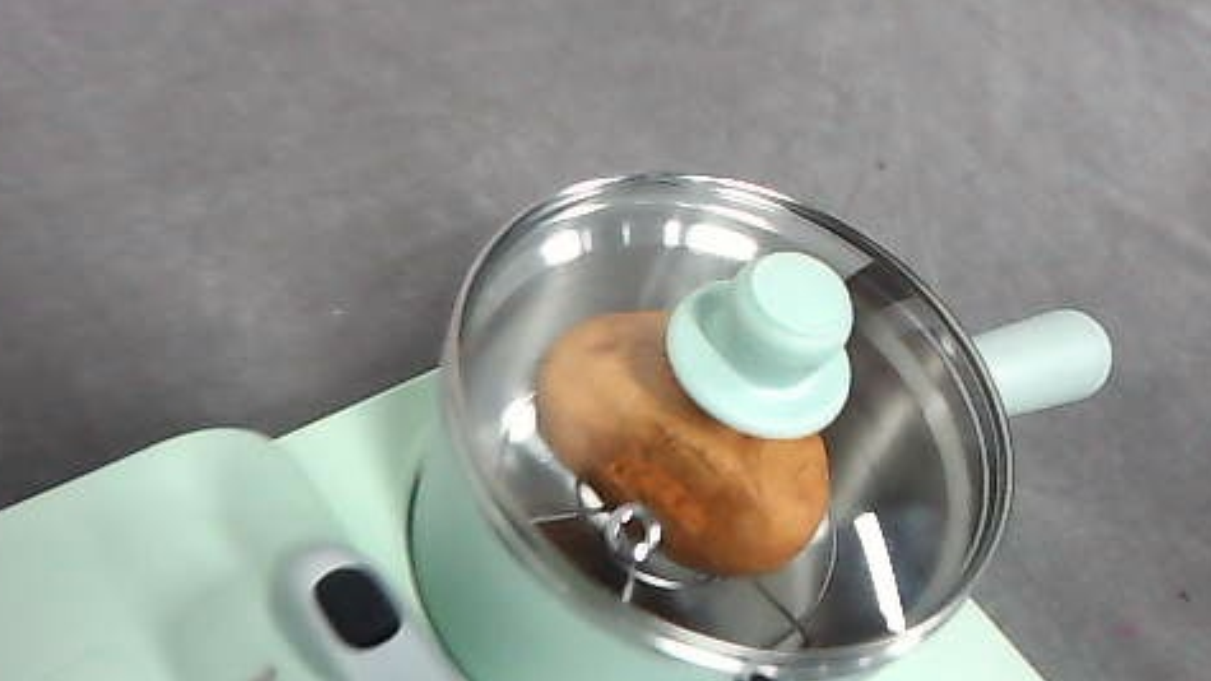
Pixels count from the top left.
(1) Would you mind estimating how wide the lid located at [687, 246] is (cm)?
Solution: That'd be about 15.5 centimeters.
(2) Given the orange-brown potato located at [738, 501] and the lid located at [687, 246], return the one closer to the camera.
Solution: The nearer one is the orange-brown potato.
